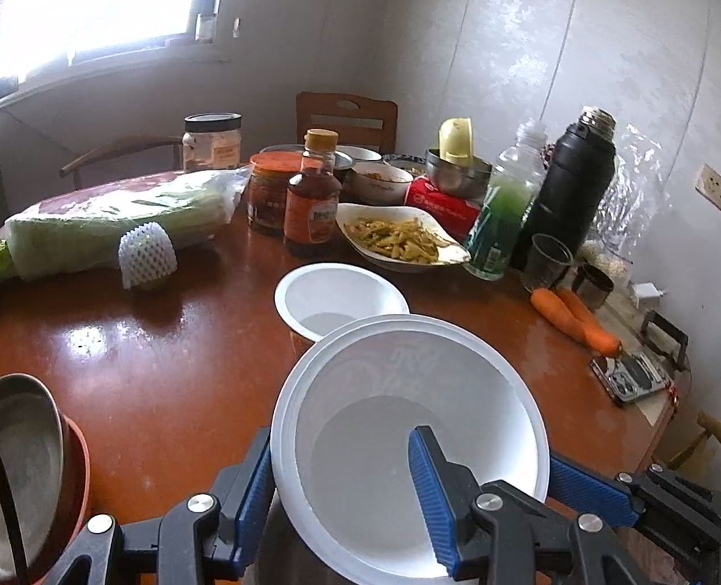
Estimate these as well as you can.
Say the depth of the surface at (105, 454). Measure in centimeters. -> 17.9 cm
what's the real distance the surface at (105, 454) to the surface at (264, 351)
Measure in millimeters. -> 160 mm
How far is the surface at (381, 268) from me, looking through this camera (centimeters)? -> 43.9 cm
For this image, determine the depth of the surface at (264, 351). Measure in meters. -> 0.292 m
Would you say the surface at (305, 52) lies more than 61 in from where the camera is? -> no
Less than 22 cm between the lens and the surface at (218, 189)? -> no
